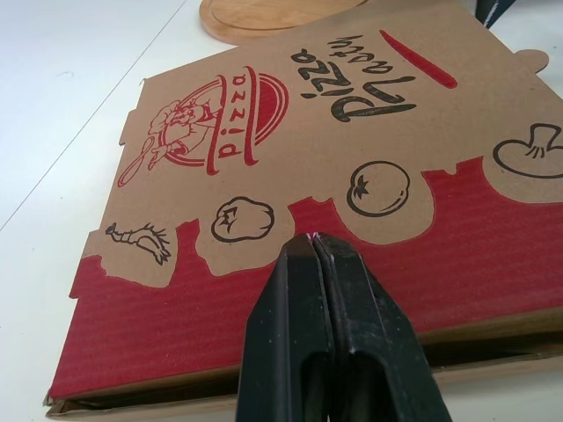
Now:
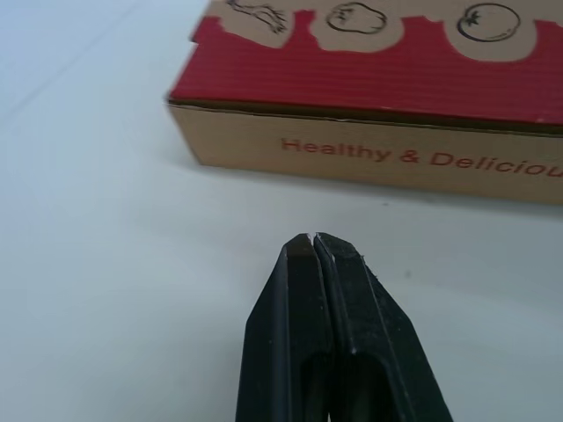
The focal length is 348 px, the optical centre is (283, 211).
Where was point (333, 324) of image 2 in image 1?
on the gripper
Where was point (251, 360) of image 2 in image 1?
on the gripper
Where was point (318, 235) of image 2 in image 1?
on the gripper
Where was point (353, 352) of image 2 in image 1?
on the gripper
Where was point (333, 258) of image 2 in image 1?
on the gripper
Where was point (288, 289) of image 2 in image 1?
on the gripper
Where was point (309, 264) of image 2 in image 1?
on the gripper
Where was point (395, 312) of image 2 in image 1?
on the gripper
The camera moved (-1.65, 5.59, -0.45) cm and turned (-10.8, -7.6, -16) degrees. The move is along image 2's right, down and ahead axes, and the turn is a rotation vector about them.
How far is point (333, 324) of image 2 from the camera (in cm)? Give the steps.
In image 1: it moves with the camera, so can't triangulate
Estimated depth: about 6.2 cm
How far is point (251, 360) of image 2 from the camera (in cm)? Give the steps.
In image 1: it moves with the camera, so can't triangulate
Estimated depth: about 5.9 cm
